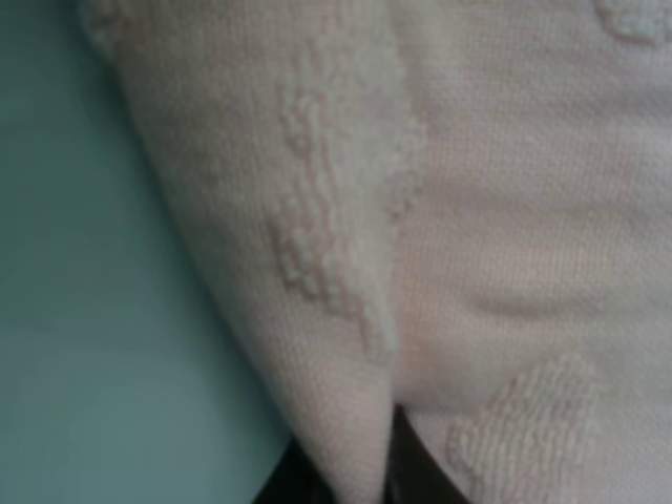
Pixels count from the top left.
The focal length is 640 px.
- In the actual world, pixel (x=408, y=305) is how far from the pink towel near (x=504, y=231)? (in m)
= 0.019
- Along the viewing direction, how far away is pixel (x=638, y=126)? (in m)
= 0.096
- Kindly provide the distance between pixel (x=638, y=126) and pixel (x=326, y=127). (in m)
= 0.048
- Camera-wise, pixel (x=229, y=224) or pixel (x=2, y=307), which is closer?
= pixel (x=229, y=224)
- Pixel (x=296, y=57) from pixel (x=2, y=307), distance? (in m)
= 0.068
- Along the viewing direction, how far away is the pink towel near (x=504, y=231)? (in m)
= 0.099
- I'd like the distance from the camera to pixel (x=408, y=305). (in m)
= 0.100
